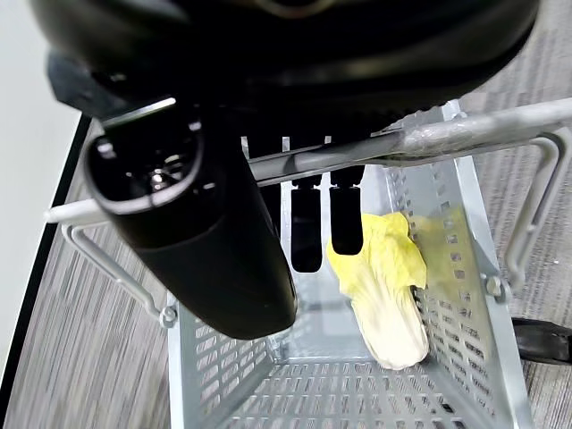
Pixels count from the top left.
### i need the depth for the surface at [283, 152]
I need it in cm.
9.9 cm

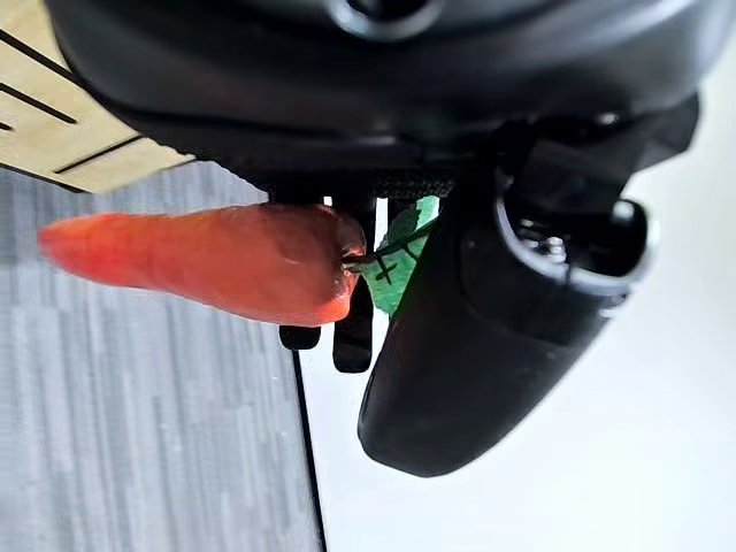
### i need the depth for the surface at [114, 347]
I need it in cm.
84.2 cm

